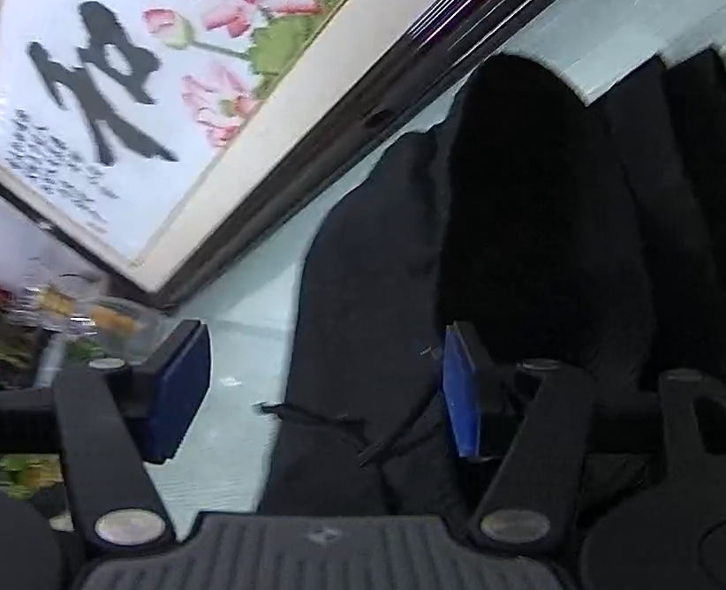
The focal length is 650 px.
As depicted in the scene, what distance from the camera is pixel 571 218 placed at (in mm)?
232

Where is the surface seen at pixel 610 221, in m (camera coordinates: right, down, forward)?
(0.088, -0.024, 0.222)

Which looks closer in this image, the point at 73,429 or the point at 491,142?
the point at 73,429

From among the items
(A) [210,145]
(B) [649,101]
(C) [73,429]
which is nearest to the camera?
(C) [73,429]

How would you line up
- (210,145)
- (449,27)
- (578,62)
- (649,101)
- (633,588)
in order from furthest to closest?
(210,145), (449,27), (578,62), (649,101), (633,588)

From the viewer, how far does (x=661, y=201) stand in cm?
21.2

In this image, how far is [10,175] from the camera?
0.846 m

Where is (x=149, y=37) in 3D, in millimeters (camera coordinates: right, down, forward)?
(-185, -219, 522)

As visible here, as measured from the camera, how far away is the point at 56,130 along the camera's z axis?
27.78 inches

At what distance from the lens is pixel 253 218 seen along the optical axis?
681 millimetres

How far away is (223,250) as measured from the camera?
756 mm

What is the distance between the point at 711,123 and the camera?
0.705ft

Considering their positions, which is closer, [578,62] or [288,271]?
[578,62]

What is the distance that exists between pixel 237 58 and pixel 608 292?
0.397 m

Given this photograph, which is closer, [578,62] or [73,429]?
[73,429]

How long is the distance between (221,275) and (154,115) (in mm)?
258

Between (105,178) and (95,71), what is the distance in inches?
7.32

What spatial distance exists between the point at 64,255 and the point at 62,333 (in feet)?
0.422

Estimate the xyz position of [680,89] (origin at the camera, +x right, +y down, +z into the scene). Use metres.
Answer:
(0.125, -0.075, 0.228)

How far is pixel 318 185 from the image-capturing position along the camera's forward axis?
60.0 centimetres

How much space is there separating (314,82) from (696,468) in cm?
47.5

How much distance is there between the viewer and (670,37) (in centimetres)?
26.8

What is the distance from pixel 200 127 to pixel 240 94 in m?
0.075
